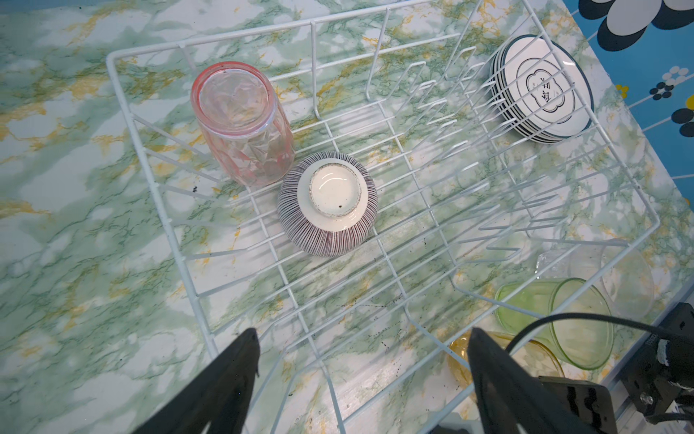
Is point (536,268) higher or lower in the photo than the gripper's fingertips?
higher
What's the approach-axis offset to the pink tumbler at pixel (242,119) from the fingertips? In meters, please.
about 0.136 m
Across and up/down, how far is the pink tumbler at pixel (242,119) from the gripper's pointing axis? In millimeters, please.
left: 91 mm; up: 56 mm
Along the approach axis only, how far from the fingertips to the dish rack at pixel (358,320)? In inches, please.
about 5.4 in
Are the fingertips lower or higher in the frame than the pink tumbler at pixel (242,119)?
lower
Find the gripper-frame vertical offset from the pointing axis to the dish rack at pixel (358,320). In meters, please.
down: 0.158 m
